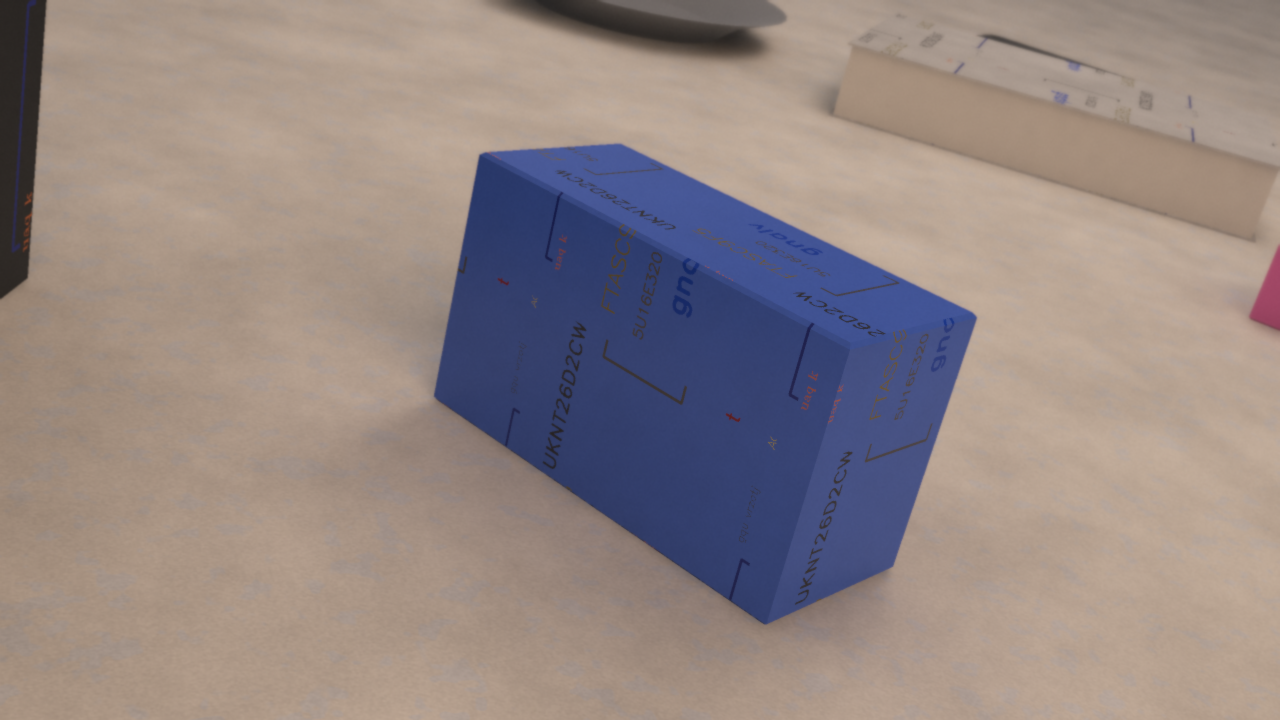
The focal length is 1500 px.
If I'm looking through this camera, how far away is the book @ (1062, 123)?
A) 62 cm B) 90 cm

A

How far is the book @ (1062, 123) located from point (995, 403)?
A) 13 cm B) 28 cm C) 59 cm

B

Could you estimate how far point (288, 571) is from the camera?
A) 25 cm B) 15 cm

A

